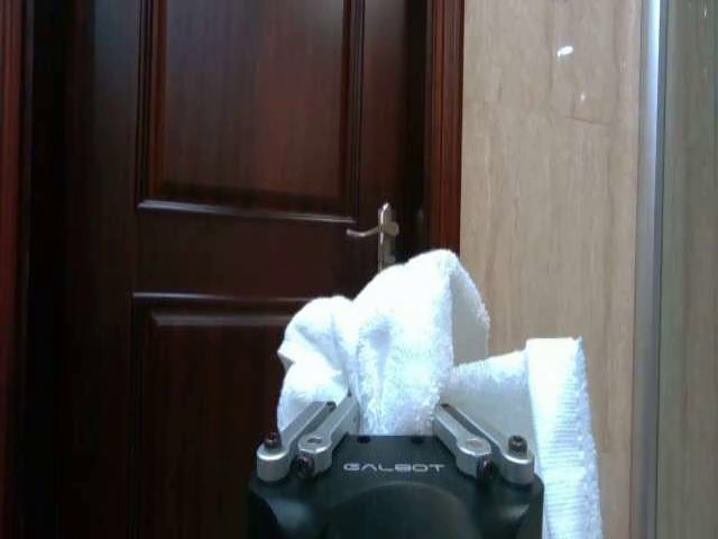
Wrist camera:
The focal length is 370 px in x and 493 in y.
Q1. depth of the spot at column 206, row 270
1. 29 in
2. 60 in
3. 14 in
4. 123 in
A1. 1

Q2. The spot at column 160, row 80 is how far from the camera?
1. 28 in
2. 19 in
A2. 1

Q3. I need to know: is the spot at column 318, row 243 over 50 in from the camera?
1. Yes
2. No
A3. 2

Q4. Now find how far the spot at column 65, row 66 is from the spot at column 318, row 243.
1. 6 in
2. 9 in
3. 14 in
4. 20 in
A4. 4

Q5. please estimate depth for the spot at column 328, row 36
1. 90 in
2. 53 in
3. 32 in
A5. 3

Q6. What's the camera's distance to the spot at column 65, row 66?
1. 26 in
2. 51 in
3. 36 in
A6. 1

Q7. depth from camera for the spot at column 209, row 385
1. 17 in
2. 29 in
A7. 2

Q8. From this vantage point, how far off is the spot at column 130, row 92?
1. 28 in
2. 14 in
A8. 1

